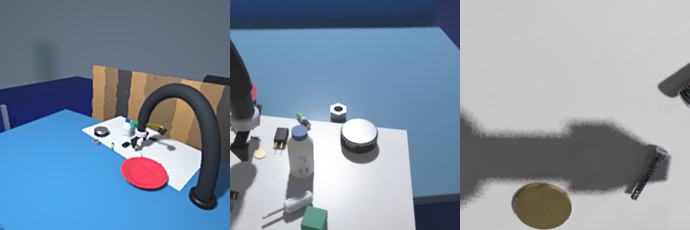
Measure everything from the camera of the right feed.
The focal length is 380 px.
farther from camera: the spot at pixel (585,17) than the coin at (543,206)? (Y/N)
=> N.
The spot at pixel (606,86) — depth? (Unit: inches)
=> It's about 5.7 inches away.
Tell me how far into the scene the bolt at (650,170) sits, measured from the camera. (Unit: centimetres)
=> Roughly 15.8 centimetres from the viewpoint.
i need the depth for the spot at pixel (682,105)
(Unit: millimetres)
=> 147 millimetres from the camera.
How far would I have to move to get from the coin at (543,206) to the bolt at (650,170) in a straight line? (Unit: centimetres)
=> 5.0 centimetres
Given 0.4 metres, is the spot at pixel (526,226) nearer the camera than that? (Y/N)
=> Y.
